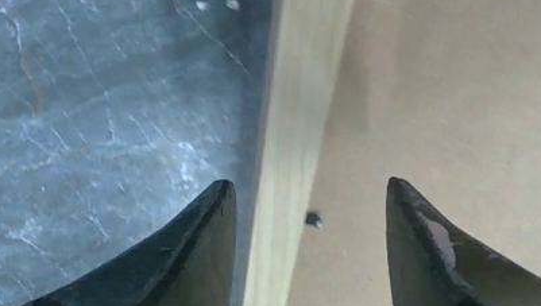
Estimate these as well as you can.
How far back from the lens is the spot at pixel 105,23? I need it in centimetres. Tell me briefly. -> Somewhere near 14 cm.
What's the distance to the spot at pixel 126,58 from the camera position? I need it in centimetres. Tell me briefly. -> It's roughly 15 cm from the lens.
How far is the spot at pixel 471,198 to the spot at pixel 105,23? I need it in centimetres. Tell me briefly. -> Roughly 12 cm in a straight line.
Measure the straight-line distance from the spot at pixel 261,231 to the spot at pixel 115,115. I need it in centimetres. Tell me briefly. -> I get 6 cm.
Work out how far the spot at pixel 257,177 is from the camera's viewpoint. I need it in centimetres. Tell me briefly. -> 17 cm or so.
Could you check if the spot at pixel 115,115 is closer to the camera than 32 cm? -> Yep.
